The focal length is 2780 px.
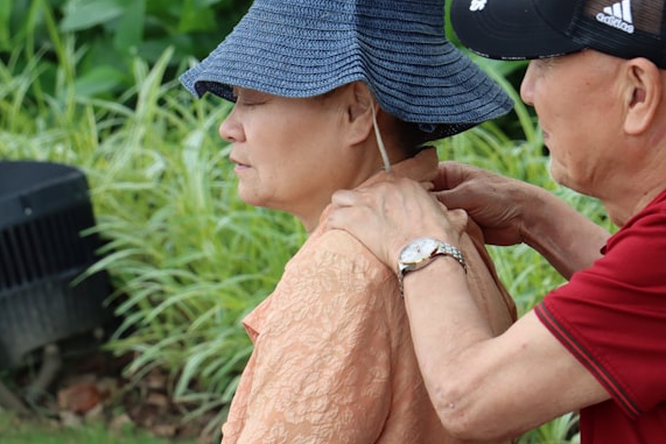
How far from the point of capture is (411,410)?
14.4 feet

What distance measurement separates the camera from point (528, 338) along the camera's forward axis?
3.88 m

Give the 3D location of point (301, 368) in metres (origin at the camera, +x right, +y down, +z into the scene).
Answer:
(-0.05, 0.22, 4.24)

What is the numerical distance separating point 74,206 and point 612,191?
564 cm

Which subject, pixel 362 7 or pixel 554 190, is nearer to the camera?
pixel 362 7

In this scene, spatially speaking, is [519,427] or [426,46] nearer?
[519,427]

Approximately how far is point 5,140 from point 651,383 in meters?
7.60

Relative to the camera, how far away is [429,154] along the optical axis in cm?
493

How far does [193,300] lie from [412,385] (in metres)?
5.42

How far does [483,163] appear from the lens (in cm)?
941

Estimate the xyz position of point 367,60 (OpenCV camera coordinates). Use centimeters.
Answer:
(6, -26, 448)

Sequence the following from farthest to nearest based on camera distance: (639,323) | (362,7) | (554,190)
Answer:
(554,190), (362,7), (639,323)

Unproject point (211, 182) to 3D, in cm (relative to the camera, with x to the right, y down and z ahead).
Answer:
(-45, -15, 1025)

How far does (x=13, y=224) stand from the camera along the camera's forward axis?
9.55 metres

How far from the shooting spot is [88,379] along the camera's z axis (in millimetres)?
10298

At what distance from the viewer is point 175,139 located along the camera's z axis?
37.2ft

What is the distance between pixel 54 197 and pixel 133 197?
101cm

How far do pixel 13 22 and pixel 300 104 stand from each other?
8.17 meters

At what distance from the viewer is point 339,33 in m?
4.53

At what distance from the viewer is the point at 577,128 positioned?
4246 millimetres

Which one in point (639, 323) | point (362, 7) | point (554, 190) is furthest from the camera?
point (554, 190)

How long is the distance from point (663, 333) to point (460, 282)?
19.0 inches

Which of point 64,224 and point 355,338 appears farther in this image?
point 64,224
